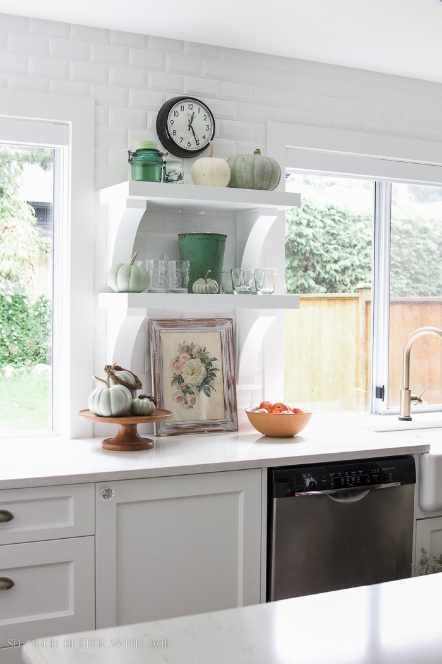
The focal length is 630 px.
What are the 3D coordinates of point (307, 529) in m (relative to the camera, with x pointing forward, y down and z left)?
(2.23, 0.70, -0.30)

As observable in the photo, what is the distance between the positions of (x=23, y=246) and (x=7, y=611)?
1355mm

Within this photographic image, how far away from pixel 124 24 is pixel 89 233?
0.83 metres

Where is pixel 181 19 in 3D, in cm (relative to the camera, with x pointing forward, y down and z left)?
(244, -120, 15)

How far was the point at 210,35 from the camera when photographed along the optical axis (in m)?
2.59

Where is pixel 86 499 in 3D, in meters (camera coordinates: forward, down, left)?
(1.96, 0.52, 0.42)

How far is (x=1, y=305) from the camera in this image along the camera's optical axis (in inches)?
99.1

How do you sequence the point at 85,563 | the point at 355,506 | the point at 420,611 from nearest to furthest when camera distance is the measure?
the point at 420,611
the point at 85,563
the point at 355,506

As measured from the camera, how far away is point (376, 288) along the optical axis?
3.25 meters

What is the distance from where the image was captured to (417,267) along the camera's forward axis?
3348 millimetres

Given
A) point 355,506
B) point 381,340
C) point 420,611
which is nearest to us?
point 420,611

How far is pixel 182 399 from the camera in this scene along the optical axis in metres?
2.66

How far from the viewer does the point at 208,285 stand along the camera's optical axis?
8.13 ft

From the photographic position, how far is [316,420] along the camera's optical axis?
9.95 ft

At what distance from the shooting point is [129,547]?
203cm

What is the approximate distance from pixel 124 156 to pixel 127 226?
1.11 ft

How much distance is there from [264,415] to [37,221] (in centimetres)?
121

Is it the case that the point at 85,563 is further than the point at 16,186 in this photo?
No

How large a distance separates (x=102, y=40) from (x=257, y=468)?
1772 mm

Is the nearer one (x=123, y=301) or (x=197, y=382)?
(x=123, y=301)

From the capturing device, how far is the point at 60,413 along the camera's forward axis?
2.58 metres

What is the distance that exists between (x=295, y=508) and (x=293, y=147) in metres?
1.59
